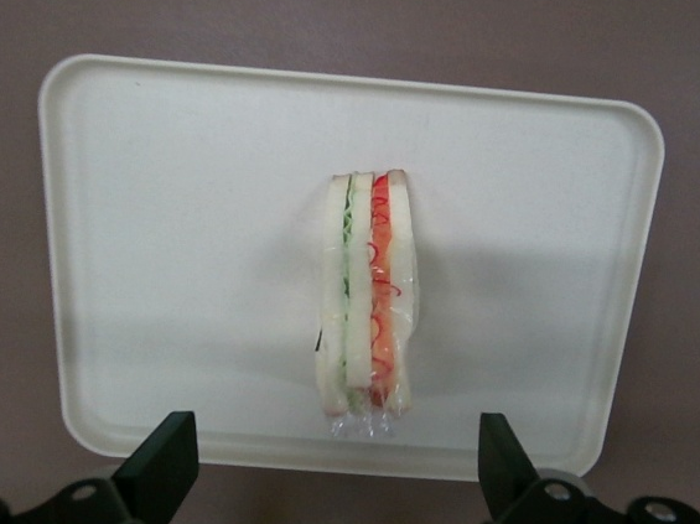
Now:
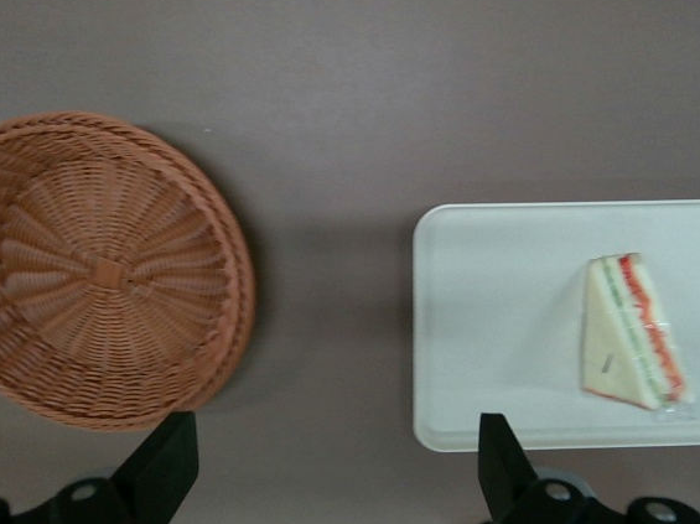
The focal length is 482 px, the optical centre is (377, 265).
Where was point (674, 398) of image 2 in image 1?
[377, 397]
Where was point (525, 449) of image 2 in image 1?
[243, 465]
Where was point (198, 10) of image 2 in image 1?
out of view
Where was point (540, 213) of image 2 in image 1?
[251, 89]
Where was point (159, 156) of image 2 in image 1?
out of view
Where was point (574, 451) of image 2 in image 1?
[319, 475]
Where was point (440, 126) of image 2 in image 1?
out of view
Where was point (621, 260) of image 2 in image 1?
[377, 180]
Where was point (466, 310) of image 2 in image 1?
[141, 238]
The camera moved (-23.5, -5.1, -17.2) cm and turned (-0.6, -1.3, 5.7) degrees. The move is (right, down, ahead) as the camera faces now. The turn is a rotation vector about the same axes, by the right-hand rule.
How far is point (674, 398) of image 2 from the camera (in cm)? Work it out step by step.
Same point in image 1: (377, 397)
Lens distortion: small
Corrected for the turn = (377, 397) rotated by (0.6, 1.3, -5.7) degrees = (401, 390)
Parallax in x = 401 − 674 = -273 px
Pixels from centre = 401 − 377 = 24 px
Depth = (focal length × move right − pixels from centre × move ahead) ÷ parallax = (482 × (-23.5) − 24 × (-17.2)) ÷ (-273) = (-11327 − (-412.8)) ÷ (-273) = -10914.2 ÷ (-273) = 40.0 cm
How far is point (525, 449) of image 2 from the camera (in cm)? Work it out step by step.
Same point in image 1: (243, 465)
Lens distortion: small
Corrected for the turn = (243, 465) rotated by (0.6, 1.3, -5.7) degrees = (275, 470)
Parallax in x = 275 − 525 = -250 px
Pixels from centre = 275 − 377 = -102 px
Depth = (focal length × move right − pixels from centre × move ahead) ÷ parallax = (482 × (-23.5) − (-102) × (-17.2)) ÷ (-250) = (-11327 − 1754.4) ÷ (-250) = -13081.4 ÷ (-250) = 52.3 cm
